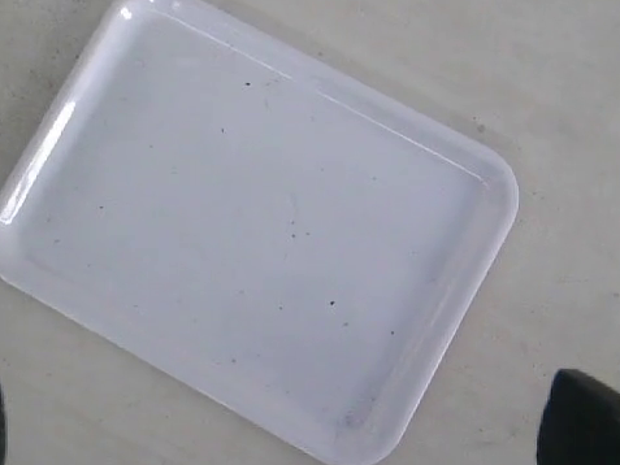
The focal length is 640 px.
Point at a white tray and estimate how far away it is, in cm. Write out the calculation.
Position in the image: (264, 226)
Endpoints: (49, 111), (453, 331)
Apparent size = √((453 − 49)² + (331 − 111)²) = 460 px
Physical size ≈ 26.6 cm
Distance from the camera = focal length × physical size ÷ apparent size = 640 × 26.6 ÷ 460 = 37.0 cm
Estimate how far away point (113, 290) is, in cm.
37.1
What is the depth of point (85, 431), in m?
0.363
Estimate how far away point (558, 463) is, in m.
0.114
